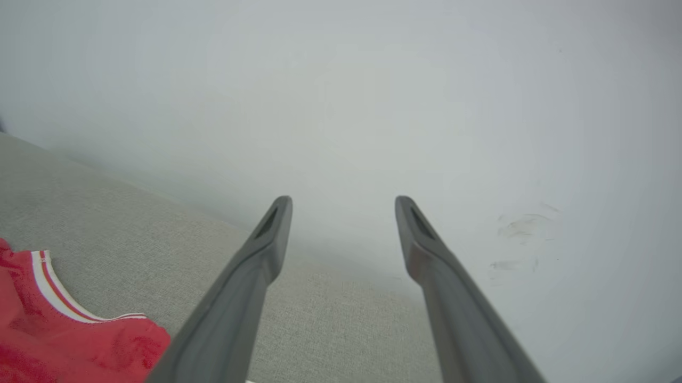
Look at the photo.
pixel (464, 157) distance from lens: 44.7 centimetres
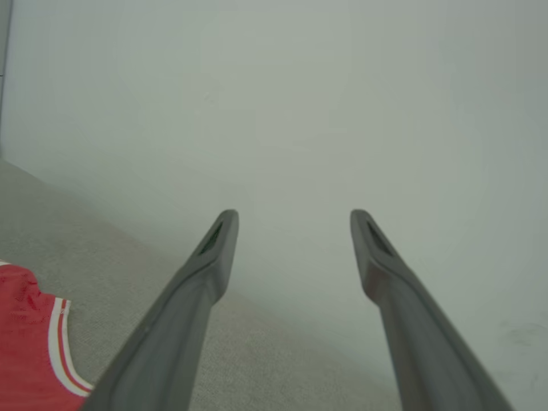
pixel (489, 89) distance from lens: 42.5 centimetres
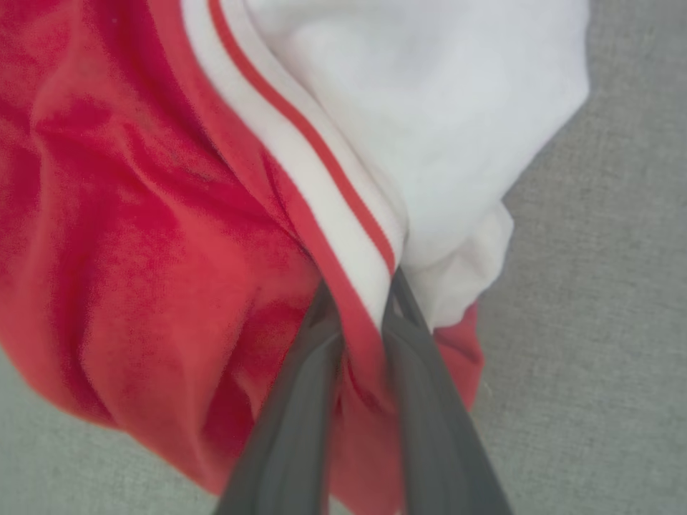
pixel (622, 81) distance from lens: 10.2 centimetres
